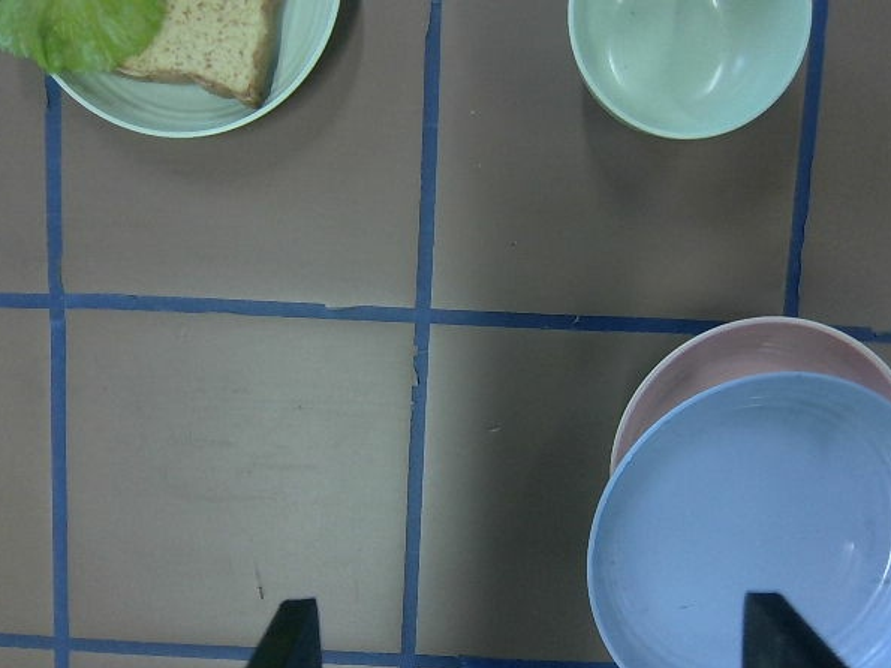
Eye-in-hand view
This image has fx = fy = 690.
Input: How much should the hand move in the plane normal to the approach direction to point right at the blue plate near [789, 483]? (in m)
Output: 0.176 m to the right; 0.041 m down.
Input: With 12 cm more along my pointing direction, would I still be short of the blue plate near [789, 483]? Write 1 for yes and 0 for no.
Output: 1
